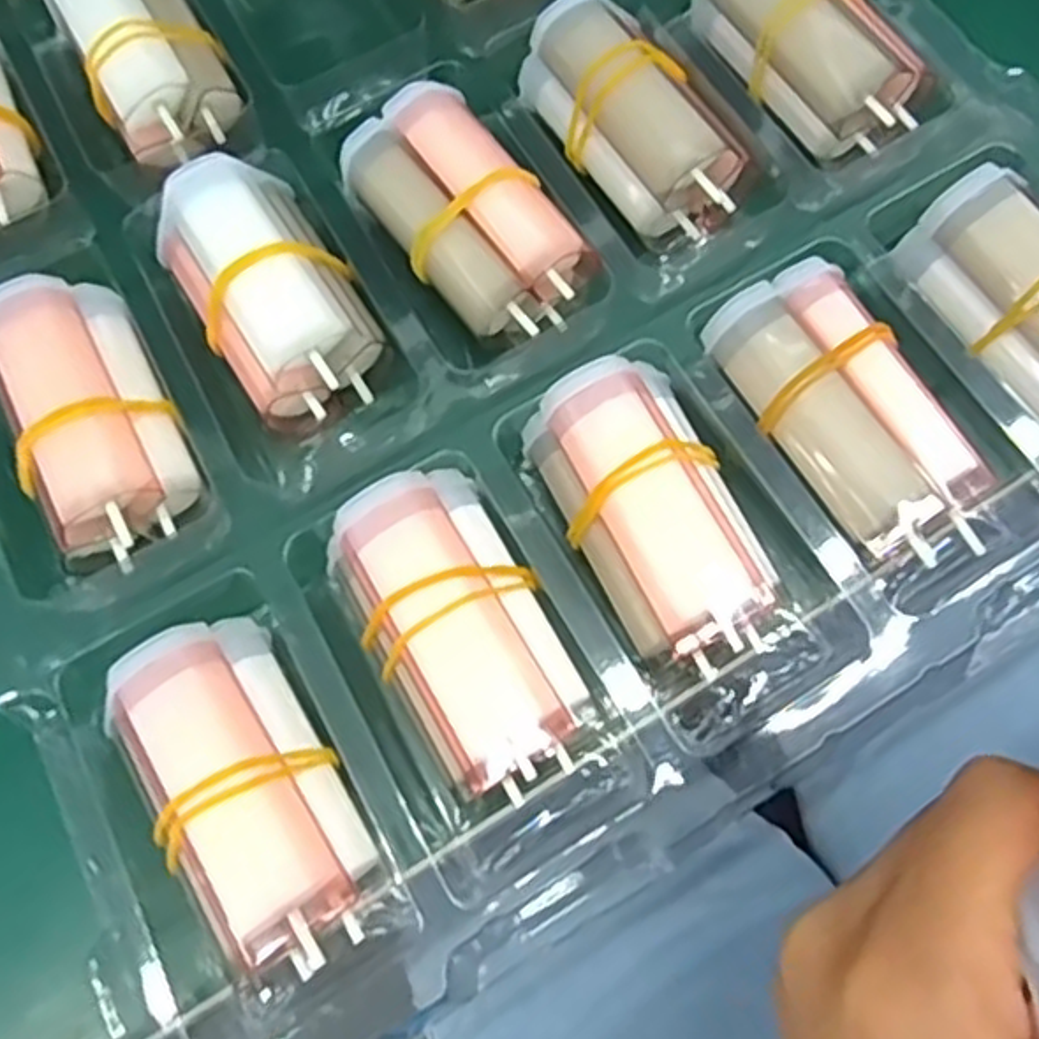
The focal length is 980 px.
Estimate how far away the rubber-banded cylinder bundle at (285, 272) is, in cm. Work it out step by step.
Endpoints: (179, 167), (323, 422)
Physical size ~ 7.2 cm
Apparent size = sqrt((323 - 179)**2 + (422 - 167)**2) = 293 px
Distance = focal length * physical size / apparent size = 980 * 7.2 / 293 = 24.1 cm
